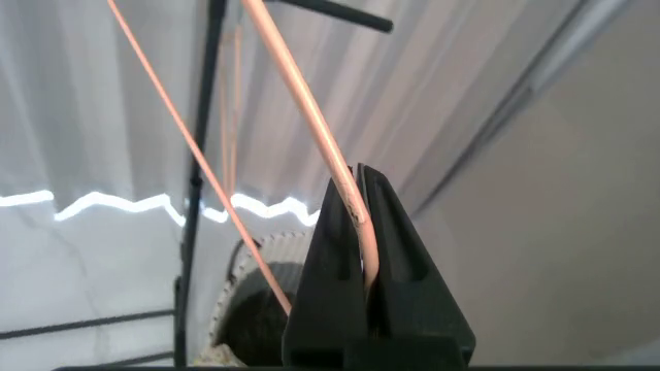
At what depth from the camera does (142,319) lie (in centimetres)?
112.0

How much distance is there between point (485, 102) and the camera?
4.638ft

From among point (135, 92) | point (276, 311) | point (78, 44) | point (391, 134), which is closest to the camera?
point (78, 44)

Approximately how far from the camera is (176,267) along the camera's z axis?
50.13 inches

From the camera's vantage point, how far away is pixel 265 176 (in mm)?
1467

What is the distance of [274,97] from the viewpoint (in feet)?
3.84

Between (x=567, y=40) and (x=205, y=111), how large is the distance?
47.21 inches

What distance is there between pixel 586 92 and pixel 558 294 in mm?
653

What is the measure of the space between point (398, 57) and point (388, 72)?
0.206 feet

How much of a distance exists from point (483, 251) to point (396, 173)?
1.722 feet

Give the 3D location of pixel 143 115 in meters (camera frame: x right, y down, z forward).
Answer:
(-0.602, -0.228, 1.097)

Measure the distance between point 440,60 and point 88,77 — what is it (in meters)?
1.14

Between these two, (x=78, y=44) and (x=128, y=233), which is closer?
(x=78, y=44)

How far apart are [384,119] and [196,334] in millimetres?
1059

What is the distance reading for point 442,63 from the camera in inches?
47.96

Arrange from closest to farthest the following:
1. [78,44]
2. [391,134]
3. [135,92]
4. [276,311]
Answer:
[78,44]
[135,92]
[276,311]
[391,134]

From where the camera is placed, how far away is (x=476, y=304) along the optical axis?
1284mm

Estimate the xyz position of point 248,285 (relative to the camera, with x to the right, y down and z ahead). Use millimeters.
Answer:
(-256, 330, 1091)

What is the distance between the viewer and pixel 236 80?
107.7 centimetres

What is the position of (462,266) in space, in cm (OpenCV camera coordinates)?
(56.0, 33.5, 136.9)

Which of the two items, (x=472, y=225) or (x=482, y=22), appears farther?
(x=472, y=225)

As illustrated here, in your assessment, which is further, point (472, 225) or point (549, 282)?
point (472, 225)

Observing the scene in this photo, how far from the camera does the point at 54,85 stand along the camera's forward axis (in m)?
0.96
